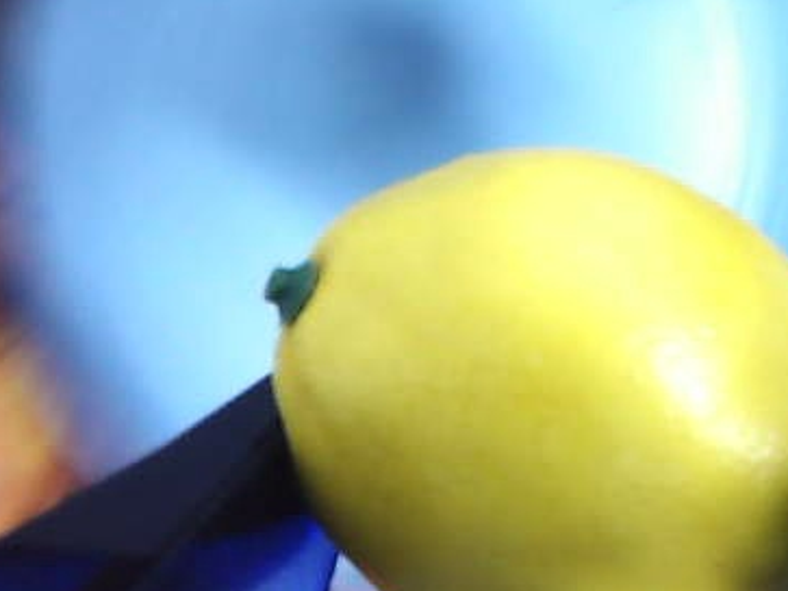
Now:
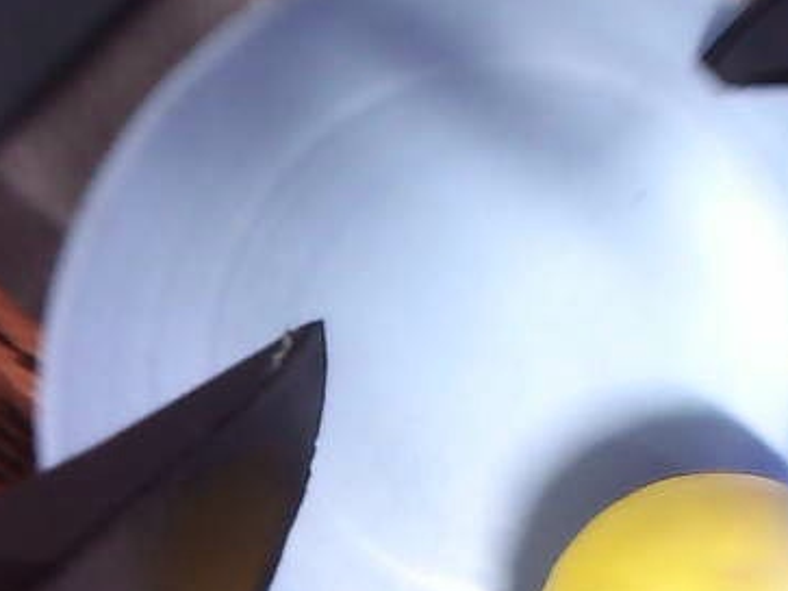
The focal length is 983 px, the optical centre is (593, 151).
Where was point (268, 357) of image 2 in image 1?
on the gripper
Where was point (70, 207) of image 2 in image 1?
[12, 41]
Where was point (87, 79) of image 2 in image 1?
out of view
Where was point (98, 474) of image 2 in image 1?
on the gripper
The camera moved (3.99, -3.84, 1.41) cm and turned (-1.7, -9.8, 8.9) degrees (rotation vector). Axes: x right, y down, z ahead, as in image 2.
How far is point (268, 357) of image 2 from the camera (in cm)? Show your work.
Match in image 1: it moves with the camera, so can't triangulate
Depth by eye ≈ 11.2 cm
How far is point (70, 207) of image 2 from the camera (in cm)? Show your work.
Match in image 1: (12, 41)
Lens distortion: small
Corrected for the turn = (12, 41) rotated by (1.7, 9.8, -8.9) degrees = (207, 93)
Disparity in x = 207 − 70 = 137 px
Pixels from centre = 207 − 593 = -386 px
Depth = (focal length × move right − pixels from centre × move ahead) / disparity = (983 × 3.99 − (-386) × 1.41) / 137 = (3922.17 − (-544.26)) / 137 = 4466.43 / 137 = 32.6 cm
